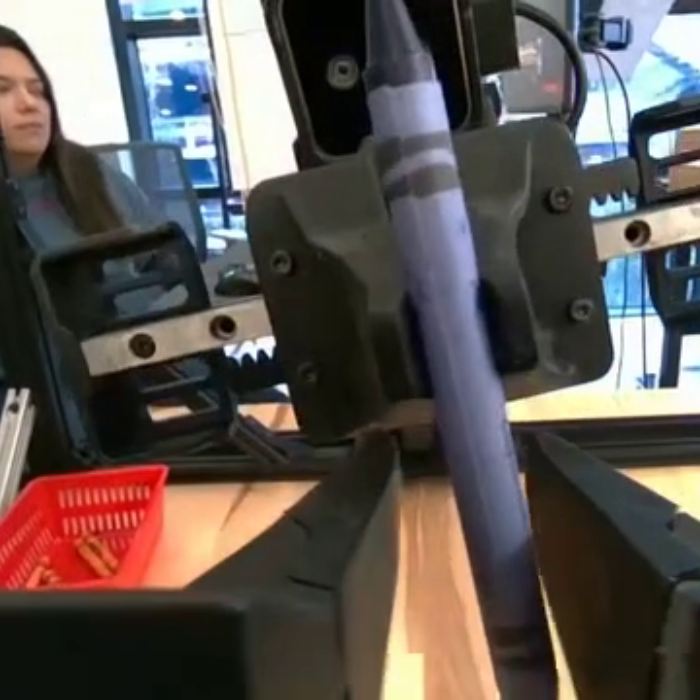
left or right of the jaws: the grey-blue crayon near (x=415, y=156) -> left
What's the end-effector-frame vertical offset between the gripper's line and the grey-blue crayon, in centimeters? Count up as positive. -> 5.1
